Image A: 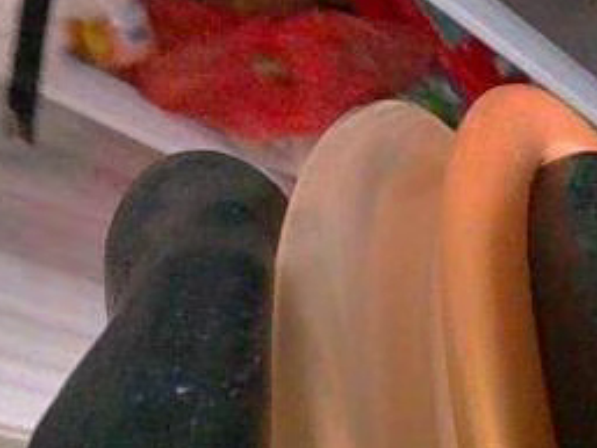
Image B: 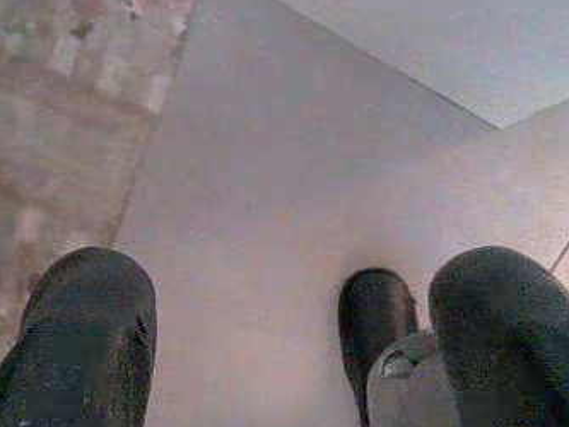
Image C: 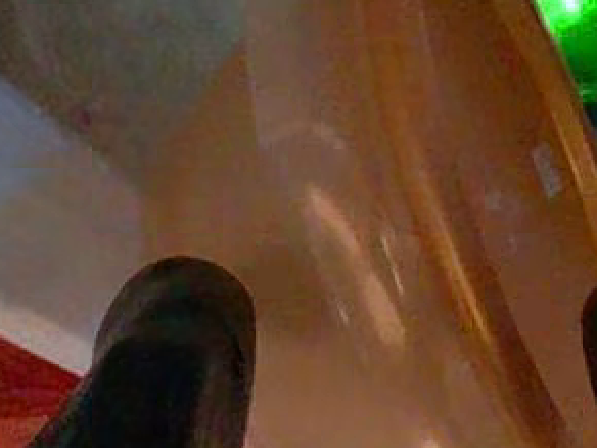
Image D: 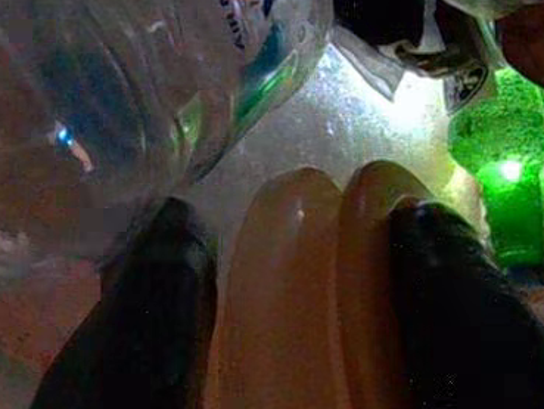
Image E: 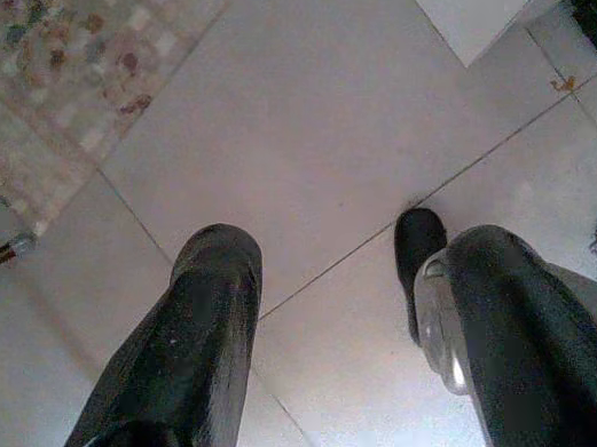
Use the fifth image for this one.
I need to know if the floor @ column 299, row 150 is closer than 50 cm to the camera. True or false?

false

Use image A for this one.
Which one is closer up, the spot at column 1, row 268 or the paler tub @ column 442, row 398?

paler tub @ column 442, row 398

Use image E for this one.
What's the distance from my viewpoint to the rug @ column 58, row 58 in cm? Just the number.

65.8

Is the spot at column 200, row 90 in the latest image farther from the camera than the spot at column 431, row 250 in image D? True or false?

true

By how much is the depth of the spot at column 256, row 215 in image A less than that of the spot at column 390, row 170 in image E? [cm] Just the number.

51.1

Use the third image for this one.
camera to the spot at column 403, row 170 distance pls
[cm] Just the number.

10.3

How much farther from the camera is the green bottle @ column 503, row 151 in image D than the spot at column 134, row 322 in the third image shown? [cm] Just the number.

26.8

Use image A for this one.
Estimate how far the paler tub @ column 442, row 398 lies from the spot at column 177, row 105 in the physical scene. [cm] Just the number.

56.3

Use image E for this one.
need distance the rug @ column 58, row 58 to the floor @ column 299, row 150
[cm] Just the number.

35.7

